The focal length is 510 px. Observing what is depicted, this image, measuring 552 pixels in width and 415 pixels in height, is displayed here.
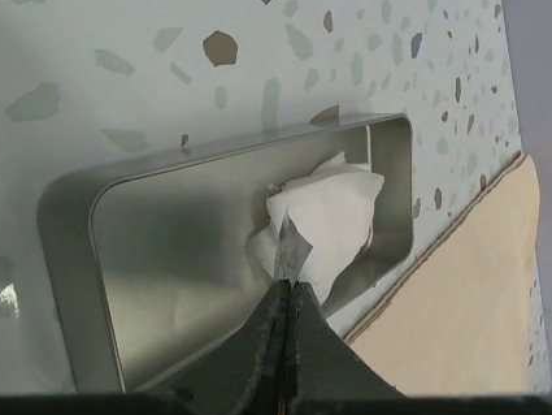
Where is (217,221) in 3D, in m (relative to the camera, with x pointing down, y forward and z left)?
(0.006, 0.216, 0.024)

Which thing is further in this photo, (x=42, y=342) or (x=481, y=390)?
(x=481, y=390)

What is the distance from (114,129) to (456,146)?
313 mm

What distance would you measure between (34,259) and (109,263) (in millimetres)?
25

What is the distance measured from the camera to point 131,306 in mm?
189

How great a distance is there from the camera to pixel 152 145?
190mm

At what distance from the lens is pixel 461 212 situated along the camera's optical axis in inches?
17.21

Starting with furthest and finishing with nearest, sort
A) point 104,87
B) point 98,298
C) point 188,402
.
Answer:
1. point 104,87
2. point 98,298
3. point 188,402

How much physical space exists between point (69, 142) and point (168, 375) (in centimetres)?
9.8

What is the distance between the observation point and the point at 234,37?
21.5 cm

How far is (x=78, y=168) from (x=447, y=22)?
31.0cm

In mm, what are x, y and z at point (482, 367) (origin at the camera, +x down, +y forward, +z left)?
(168, 513, -217)

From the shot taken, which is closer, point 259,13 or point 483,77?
point 259,13

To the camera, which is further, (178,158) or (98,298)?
(178,158)

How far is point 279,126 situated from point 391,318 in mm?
171

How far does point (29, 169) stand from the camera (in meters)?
0.159

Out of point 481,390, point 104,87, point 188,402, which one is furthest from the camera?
point 481,390

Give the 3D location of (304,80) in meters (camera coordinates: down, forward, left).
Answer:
(-0.064, 0.253, -0.015)

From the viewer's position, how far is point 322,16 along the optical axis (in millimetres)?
258

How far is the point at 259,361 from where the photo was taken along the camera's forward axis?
0.299ft

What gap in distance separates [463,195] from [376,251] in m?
0.166

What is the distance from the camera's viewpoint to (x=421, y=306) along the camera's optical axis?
0.379 m

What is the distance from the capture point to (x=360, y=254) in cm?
30.7
